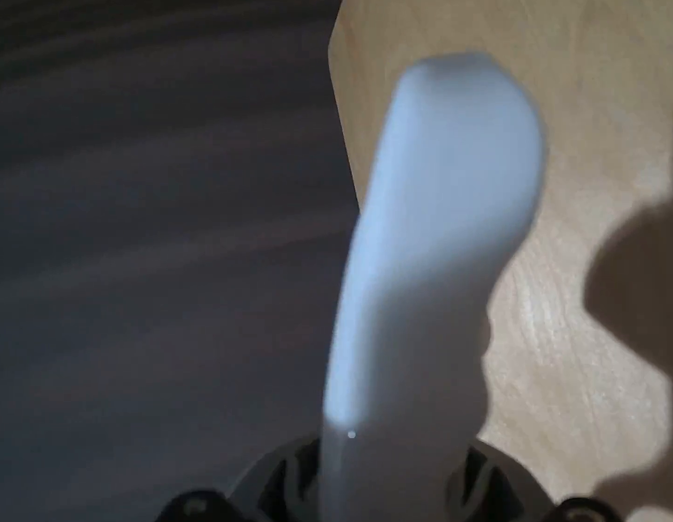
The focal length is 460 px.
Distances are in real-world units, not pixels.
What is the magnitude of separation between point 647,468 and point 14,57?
118.4 cm

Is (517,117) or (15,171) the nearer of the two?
(517,117)

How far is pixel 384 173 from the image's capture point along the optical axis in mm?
75

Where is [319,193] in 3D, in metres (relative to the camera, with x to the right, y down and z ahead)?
(-0.040, -0.145, 0.984)

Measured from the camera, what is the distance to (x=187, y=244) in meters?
0.949

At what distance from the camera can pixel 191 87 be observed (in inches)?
36.84

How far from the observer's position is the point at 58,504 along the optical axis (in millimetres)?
926

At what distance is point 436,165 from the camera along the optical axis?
7.1 cm

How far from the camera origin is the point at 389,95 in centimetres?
25.9

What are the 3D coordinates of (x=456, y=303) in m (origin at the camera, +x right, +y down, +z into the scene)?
(0.019, 0.007, 0.072)

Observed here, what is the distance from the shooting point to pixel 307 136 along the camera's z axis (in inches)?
38.39

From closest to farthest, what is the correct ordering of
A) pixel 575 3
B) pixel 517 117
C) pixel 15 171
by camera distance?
pixel 517 117
pixel 575 3
pixel 15 171

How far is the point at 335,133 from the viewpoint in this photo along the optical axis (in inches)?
38.77

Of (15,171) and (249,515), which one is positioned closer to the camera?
(249,515)

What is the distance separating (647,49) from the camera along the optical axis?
90 mm

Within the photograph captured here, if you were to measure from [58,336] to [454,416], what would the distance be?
1.041 m

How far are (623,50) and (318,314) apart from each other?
921 mm

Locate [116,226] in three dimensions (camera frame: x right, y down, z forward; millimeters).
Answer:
(-445, -72, 927)

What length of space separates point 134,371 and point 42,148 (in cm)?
48.6

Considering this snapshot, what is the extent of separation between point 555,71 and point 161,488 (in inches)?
43.22

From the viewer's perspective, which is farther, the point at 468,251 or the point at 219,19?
the point at 219,19

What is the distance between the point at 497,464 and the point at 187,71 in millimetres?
1006

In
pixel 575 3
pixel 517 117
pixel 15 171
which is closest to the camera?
pixel 517 117
